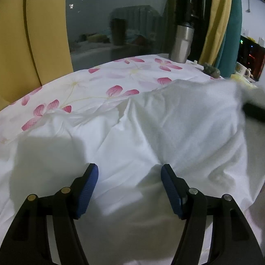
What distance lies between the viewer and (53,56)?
213mm

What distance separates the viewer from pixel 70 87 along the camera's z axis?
0.787ft

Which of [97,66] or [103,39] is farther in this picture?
[103,39]

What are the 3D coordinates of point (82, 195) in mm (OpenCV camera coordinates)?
(-33, 42, 71)

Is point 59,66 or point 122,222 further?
point 59,66

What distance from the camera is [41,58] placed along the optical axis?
0.196 m

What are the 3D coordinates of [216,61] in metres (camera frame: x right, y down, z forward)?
(0.571, -0.477, 0.611)

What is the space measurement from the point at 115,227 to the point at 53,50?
0.341m

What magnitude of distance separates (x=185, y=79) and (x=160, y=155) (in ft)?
0.814

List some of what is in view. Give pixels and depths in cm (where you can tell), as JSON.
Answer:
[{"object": "large white garment", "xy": [152, 130]}, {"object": "steel tumbler", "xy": [182, 43], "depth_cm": 32.5}]

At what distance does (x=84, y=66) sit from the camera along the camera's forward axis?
0.445 m

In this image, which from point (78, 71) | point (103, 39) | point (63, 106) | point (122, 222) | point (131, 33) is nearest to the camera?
point (122, 222)

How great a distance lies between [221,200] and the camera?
61 mm

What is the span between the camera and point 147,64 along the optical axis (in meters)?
0.340

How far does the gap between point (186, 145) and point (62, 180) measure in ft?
0.459

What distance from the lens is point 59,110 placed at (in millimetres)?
187

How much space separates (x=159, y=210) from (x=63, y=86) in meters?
0.294

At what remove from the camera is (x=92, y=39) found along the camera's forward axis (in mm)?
430
